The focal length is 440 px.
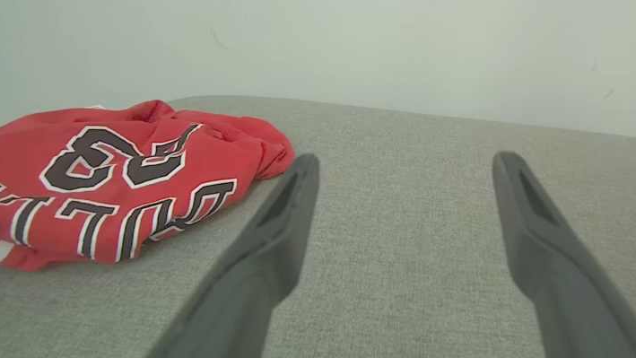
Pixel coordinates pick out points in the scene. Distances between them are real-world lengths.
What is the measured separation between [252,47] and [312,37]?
0.091 meters

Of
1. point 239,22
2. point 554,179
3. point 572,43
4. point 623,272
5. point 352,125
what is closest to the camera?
point 623,272

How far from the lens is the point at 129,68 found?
715 mm

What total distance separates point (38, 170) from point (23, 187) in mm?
18

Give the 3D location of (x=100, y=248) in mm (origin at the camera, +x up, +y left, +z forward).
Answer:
(-38, 118, 265)

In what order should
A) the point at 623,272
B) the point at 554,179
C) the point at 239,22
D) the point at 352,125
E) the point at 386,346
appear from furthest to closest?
the point at 239,22 > the point at 352,125 > the point at 554,179 > the point at 623,272 > the point at 386,346

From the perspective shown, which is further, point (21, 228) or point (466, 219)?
point (466, 219)

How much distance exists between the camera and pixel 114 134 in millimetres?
356

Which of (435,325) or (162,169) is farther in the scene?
(162,169)

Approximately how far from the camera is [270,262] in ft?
0.276

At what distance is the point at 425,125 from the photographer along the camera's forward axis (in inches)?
17.20

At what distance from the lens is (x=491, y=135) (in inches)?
16.36

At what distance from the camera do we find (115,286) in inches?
10.71

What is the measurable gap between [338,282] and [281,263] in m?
0.180

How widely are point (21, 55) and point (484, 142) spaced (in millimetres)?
729

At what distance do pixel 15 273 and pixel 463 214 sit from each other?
283 mm

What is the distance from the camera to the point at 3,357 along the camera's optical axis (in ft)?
0.795

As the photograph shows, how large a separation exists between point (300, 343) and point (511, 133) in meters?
0.311

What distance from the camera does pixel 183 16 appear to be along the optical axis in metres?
0.653

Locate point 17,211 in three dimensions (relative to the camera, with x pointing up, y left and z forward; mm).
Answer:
(-17, 158, 260)

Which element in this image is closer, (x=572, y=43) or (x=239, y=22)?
(x=572, y=43)

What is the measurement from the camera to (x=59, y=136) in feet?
1.089

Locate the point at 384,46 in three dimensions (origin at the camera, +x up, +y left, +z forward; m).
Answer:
(0.189, -0.093, 0.603)
